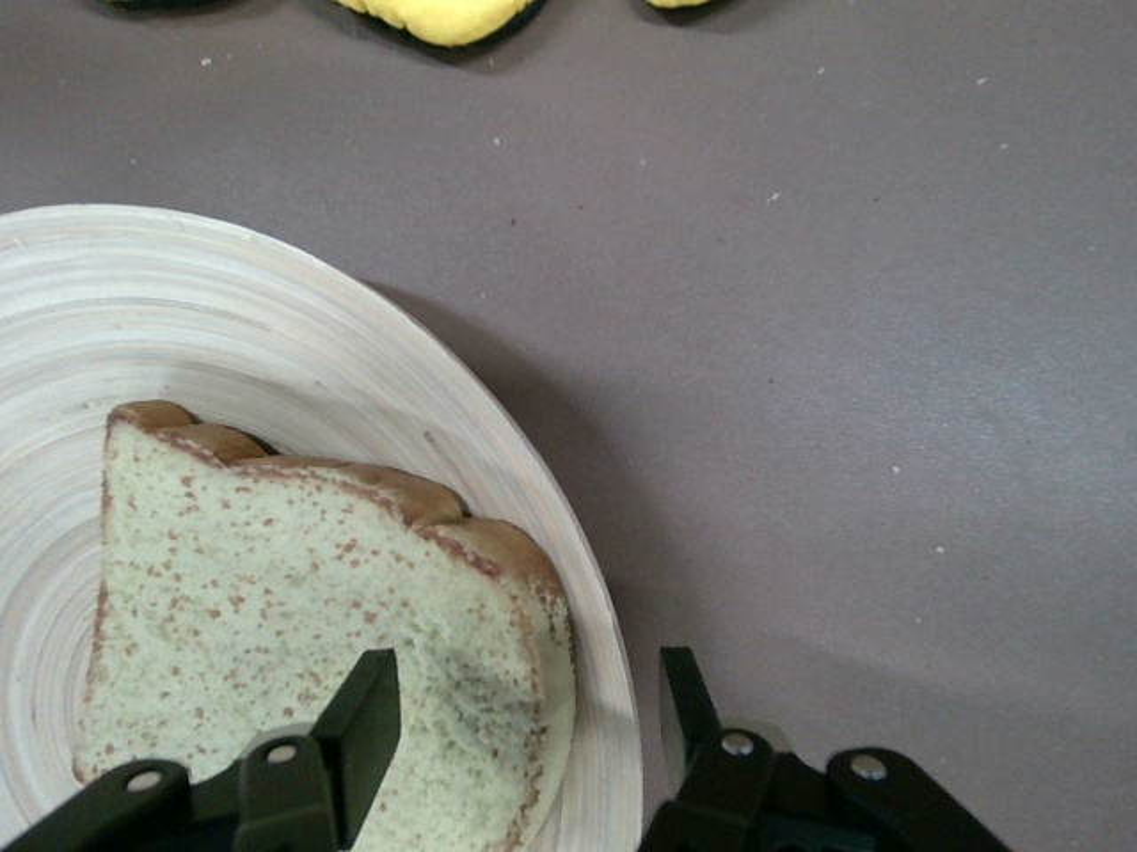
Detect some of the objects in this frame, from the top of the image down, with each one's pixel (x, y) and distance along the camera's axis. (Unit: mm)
white round plate: [102, 307]; 175 mm
bread slice: [242, 583]; 173 mm

